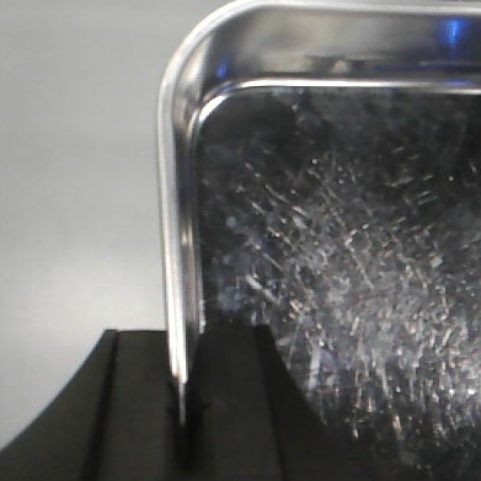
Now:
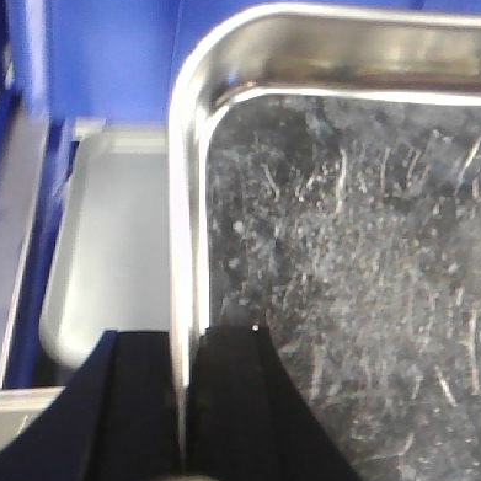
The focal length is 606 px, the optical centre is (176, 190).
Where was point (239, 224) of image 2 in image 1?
[231, 219]
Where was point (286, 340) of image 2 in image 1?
[282, 333]
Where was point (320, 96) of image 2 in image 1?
[308, 87]
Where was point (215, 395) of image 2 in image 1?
on the gripper
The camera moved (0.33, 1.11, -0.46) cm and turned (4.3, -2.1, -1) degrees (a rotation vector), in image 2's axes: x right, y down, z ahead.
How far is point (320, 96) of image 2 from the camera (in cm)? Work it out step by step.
Same point in image 1: (308, 87)
Lens distortion: small
With the camera's turn undone = (308, 87) rotated by (-4.3, 2.1, 1) degrees = (331, 135)
Parallax in y = 135 - 96 = 39 px
Pixels from centre = 135 - 190 = -55 px
Depth = (focal length · move down - pixels from centre · move ahead) / parallax = (606 · 1.11 - (-55) · (-0.46)) / 39 = (672.66 - 25.3) / 39 = 647.36 / 39 = 16.6 cm
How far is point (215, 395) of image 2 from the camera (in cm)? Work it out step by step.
Same point in image 1: it moves with the camera, so can't triangulate
Estimated depth ≈ 9.1 cm
